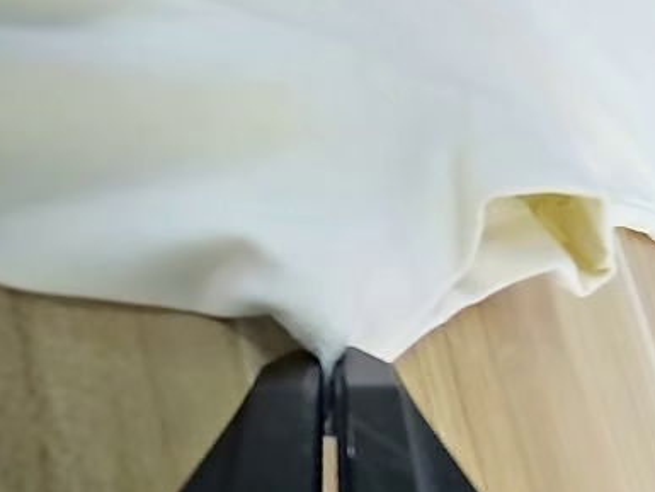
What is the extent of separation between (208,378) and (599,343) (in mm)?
144

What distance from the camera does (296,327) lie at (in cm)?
8.6

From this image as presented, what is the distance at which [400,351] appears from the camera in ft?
0.37

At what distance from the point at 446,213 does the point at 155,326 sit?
0.07 meters

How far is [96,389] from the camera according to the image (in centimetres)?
8.0

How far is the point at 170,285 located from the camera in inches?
3.54

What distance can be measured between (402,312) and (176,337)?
0.05 m

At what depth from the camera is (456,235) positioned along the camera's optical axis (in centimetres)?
13.0

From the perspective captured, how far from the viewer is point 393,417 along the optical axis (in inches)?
2.68

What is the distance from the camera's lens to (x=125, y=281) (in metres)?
0.09

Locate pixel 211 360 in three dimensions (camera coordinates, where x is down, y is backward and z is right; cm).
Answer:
(2.1, -9.3, -2.2)

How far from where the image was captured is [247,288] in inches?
3.62

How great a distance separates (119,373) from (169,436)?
0.01m

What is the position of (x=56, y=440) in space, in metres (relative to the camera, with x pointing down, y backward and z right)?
(0.030, -0.074, -0.042)

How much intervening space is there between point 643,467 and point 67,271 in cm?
19.1

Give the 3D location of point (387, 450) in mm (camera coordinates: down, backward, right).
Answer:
(25, -62, 8)

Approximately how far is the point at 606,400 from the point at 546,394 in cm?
3.3

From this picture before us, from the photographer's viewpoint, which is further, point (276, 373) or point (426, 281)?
point (426, 281)

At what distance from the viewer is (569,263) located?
0.539 ft
